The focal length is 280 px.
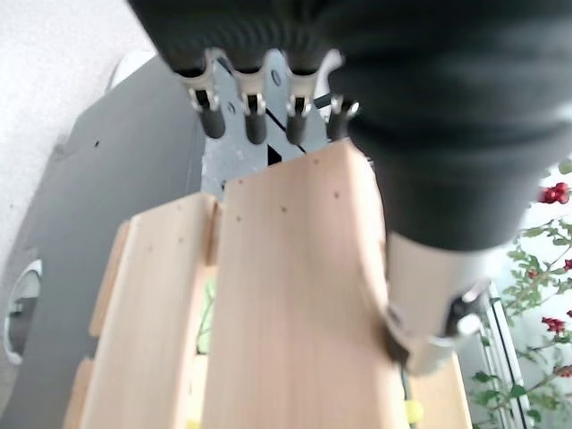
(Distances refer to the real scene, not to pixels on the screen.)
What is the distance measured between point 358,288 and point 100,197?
1.202 feet

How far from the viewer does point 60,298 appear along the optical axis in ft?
0.986

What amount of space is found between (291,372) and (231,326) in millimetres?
28

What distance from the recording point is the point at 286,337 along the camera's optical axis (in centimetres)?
8.9

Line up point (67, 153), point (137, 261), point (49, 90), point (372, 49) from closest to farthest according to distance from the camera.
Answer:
point (372, 49), point (137, 261), point (67, 153), point (49, 90)

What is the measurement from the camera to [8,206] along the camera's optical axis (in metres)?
0.464

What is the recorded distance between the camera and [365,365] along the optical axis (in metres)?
0.075

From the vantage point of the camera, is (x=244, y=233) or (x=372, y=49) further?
(x=244, y=233)

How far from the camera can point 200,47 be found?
0.281 feet

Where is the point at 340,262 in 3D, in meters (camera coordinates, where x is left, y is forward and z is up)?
(-0.016, 0.088, -0.010)

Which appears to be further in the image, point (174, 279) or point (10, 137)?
point (10, 137)

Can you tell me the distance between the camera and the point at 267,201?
4.41 inches

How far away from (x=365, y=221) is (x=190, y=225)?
84 mm

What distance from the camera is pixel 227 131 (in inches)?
12.27

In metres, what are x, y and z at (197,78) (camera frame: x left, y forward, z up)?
(0.039, 0.116, 0.063)

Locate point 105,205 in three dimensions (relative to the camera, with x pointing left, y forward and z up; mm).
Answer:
(219, 327, 29)

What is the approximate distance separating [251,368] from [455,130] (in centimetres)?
8.6

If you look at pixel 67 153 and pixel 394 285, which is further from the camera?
pixel 67 153

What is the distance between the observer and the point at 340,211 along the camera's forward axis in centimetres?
9.4

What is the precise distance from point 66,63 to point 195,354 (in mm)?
817

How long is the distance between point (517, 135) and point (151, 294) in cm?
13.6

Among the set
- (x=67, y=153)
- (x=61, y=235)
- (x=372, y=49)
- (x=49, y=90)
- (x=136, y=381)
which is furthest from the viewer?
(x=49, y=90)

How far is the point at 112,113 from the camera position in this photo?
0.428 metres
